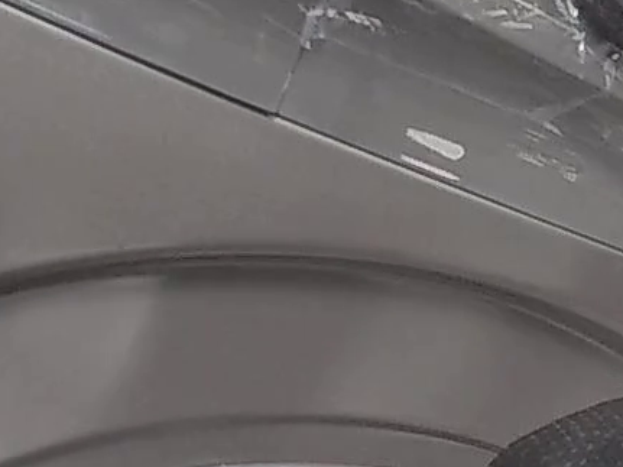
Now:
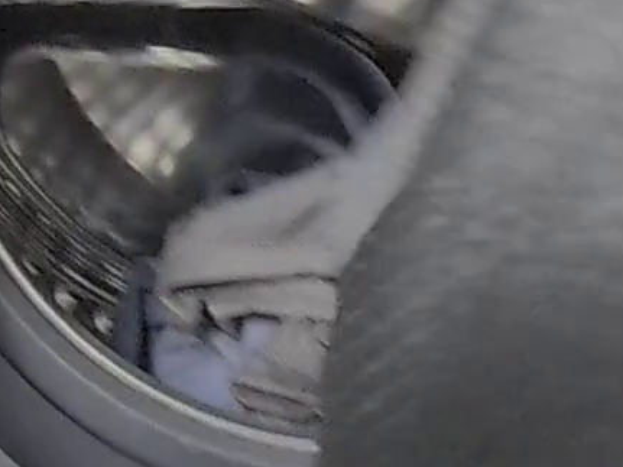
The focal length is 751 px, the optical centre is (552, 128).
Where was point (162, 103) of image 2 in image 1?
out of view
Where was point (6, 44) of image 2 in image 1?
out of view
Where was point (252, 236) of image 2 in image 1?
out of view
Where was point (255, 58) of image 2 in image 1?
out of view
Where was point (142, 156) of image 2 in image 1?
out of view
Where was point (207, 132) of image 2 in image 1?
out of view
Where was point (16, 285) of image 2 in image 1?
out of view
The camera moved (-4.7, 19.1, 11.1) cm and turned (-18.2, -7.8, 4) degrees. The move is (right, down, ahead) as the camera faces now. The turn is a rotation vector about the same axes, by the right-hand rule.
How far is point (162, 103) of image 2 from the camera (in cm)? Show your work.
In image 1: out of view, so can't triangulate
Depth ≈ 41.2 cm
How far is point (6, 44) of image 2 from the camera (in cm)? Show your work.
In image 1: out of view, so can't triangulate
Depth ≈ 36.7 cm
